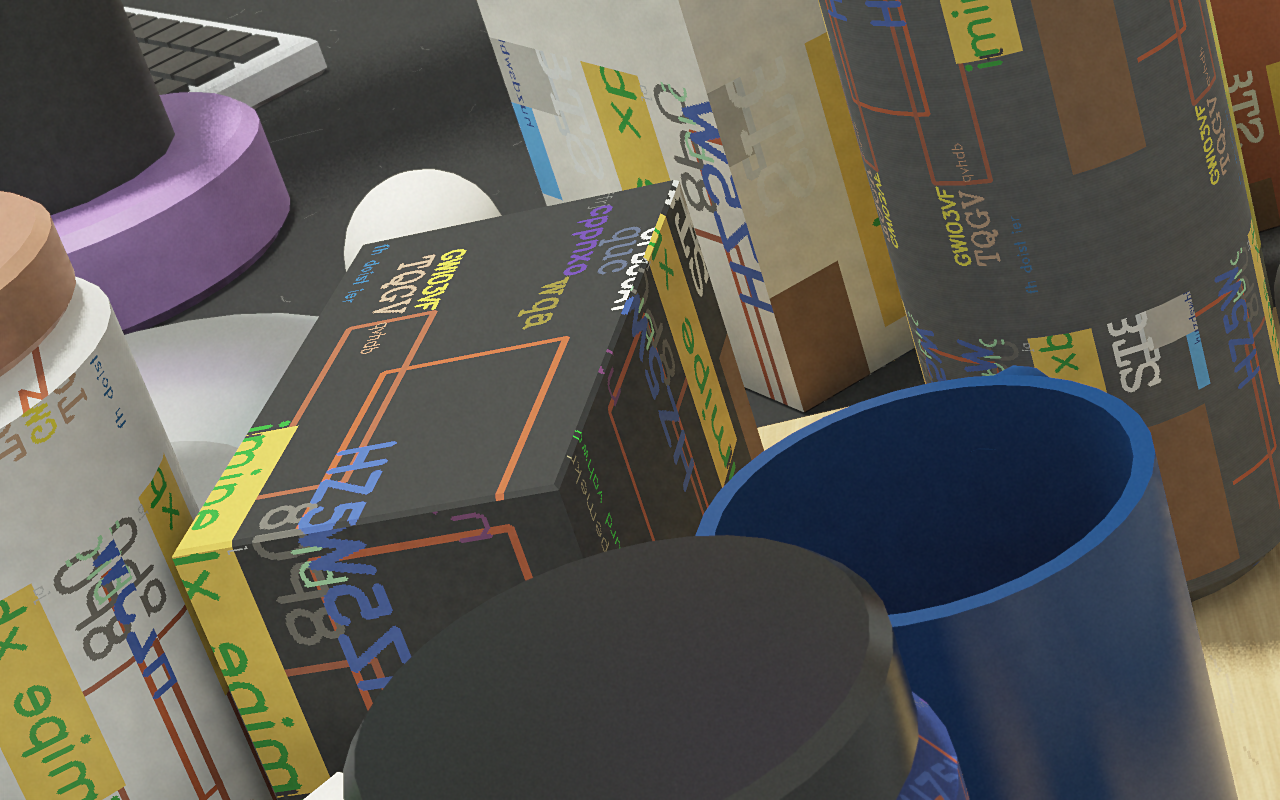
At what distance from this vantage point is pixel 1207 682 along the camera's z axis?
372 mm

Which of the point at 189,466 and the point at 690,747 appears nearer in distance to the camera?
the point at 690,747

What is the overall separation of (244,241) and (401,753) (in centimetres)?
49.4

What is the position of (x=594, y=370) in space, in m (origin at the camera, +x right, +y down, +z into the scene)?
(-0.008, -0.005, 0.450)

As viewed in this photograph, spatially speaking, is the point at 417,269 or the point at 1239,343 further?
the point at 417,269

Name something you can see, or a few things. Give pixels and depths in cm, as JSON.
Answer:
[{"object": "box", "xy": [460, 452], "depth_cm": 43.7}]

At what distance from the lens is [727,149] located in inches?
21.53

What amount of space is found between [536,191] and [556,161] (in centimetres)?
12.5

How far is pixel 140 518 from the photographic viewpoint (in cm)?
43.7

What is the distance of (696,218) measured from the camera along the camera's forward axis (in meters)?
0.573

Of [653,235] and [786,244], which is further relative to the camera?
[786,244]

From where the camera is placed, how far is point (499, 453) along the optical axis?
43.2cm

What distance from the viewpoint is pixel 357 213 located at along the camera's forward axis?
661 mm

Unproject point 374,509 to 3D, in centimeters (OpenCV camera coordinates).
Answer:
(-4.4, 1.8, 42.7)

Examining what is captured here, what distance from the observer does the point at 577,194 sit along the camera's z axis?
2.040 ft

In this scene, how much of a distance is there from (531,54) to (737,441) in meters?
0.128

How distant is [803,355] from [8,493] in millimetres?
209

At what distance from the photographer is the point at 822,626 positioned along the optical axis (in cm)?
27.4
